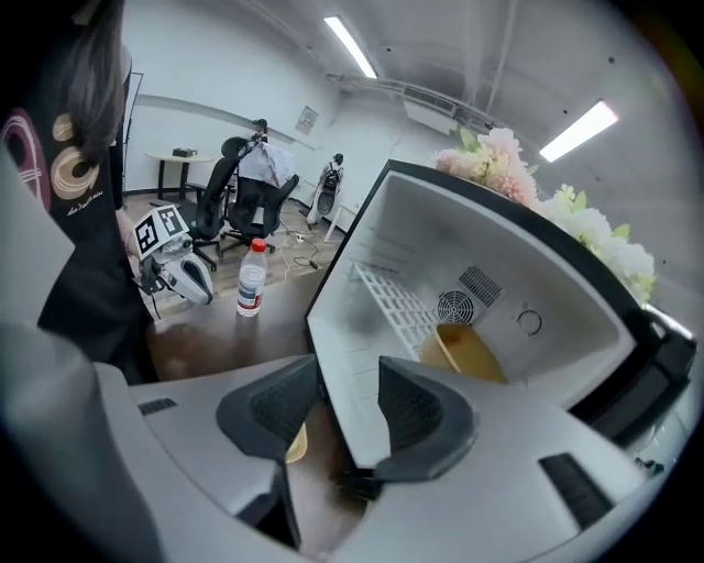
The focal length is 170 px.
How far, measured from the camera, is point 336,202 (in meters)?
3.662

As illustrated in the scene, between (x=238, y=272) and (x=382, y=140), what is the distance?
3.638 meters

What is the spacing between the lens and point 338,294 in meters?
0.424

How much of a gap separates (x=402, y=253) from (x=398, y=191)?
0.539 ft

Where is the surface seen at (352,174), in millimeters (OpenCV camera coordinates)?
(75, -2264, 3349)

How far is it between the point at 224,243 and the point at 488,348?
7.513 feet

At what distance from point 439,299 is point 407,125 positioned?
155.43 inches

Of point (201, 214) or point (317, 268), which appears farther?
point (317, 268)

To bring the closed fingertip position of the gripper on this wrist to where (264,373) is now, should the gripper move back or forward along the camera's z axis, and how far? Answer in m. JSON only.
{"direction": "back", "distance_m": 0.033}

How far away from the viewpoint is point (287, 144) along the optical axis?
2.959 m

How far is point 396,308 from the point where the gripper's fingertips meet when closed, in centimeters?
21.9

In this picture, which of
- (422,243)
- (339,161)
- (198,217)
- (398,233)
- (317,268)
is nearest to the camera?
(398,233)

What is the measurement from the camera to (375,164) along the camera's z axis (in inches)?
121.75

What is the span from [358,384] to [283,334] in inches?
9.53

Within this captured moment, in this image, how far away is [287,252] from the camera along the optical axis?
2191mm

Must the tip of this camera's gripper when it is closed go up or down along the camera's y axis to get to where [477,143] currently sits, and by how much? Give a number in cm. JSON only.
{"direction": "up", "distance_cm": 23.2}

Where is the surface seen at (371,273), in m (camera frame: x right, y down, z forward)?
(0.049, -0.007, 0.371)

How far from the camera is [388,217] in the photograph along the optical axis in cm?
32.3

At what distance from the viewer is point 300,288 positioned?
62.7cm

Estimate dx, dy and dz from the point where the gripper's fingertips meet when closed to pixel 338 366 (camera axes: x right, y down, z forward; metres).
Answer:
(-0.020, 0.172, 0.277)

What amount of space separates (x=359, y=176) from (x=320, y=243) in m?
1.799

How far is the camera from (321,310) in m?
0.447

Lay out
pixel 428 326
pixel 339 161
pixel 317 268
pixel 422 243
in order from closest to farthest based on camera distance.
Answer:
pixel 428 326, pixel 422 243, pixel 317 268, pixel 339 161

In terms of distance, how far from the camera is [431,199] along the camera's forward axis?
0.769 ft

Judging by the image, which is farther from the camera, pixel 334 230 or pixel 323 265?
pixel 334 230

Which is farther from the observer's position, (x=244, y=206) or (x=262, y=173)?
(x=244, y=206)

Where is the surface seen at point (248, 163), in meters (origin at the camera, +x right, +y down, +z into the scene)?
(-0.753, -0.844, 0.986)
